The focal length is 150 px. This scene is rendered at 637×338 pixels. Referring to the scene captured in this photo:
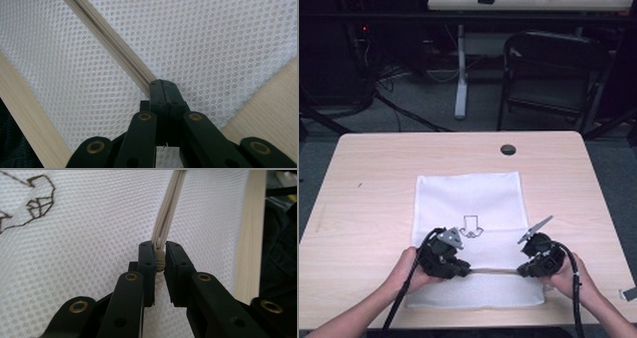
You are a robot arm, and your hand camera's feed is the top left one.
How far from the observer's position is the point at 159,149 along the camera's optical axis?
10.6 centimetres

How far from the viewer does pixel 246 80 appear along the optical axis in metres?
0.10

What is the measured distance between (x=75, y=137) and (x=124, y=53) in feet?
0.26

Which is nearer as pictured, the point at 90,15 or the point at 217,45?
the point at 217,45

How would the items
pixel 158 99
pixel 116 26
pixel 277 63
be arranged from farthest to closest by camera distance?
pixel 116 26
pixel 277 63
pixel 158 99

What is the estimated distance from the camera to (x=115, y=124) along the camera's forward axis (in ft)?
0.38

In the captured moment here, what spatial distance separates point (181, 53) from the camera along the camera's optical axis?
112mm

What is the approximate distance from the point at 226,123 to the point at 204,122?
0.05 meters

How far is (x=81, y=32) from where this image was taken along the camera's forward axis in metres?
0.13

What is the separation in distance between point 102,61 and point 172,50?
0.185 feet

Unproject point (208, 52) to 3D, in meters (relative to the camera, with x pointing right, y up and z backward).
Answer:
(0.043, 0.022, -0.109)

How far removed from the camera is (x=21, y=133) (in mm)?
166

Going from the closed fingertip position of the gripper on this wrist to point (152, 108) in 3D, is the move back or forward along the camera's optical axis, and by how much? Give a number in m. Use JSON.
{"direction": "back", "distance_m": 0.039}

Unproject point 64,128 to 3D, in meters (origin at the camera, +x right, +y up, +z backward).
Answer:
(-0.069, -0.037, -0.126)

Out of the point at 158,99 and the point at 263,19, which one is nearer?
the point at 158,99

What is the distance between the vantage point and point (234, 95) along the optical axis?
103mm

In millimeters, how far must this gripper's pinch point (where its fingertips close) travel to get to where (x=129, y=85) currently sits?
25

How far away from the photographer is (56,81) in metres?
0.13

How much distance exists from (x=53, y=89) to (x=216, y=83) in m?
0.13

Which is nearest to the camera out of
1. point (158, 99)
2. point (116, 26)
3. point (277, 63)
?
point (158, 99)

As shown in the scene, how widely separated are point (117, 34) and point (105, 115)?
6.6 centimetres

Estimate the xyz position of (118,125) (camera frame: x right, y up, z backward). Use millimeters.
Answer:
(-22, -31, -114)

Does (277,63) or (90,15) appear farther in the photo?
(90,15)

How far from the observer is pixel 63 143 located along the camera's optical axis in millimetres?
125

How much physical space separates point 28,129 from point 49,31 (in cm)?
8.9

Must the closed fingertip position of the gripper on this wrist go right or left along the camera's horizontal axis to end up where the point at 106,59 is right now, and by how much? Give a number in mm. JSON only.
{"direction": "left", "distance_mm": 42}

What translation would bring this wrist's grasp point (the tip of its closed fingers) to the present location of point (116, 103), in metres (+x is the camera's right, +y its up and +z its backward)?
(-0.033, -0.009, -0.006)
